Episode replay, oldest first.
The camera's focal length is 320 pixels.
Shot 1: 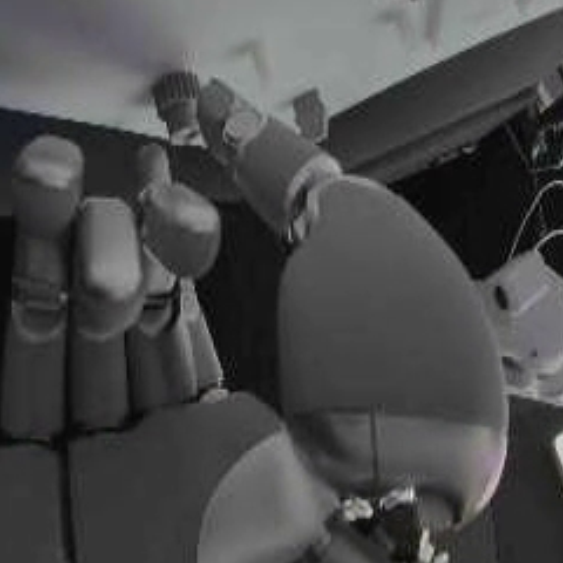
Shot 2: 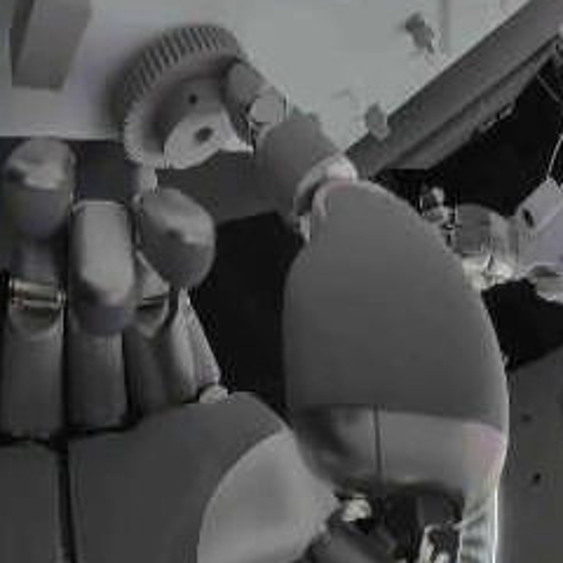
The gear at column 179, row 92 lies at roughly 10.0 centimeters from the camera.
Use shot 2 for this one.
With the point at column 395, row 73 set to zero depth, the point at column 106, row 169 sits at -7.8 centimeters.
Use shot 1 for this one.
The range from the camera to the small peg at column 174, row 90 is 11.2 centimeters.
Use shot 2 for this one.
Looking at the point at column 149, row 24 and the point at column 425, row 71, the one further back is the point at column 425, row 71.
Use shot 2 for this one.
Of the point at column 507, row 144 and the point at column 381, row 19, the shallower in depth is the point at column 381, row 19.
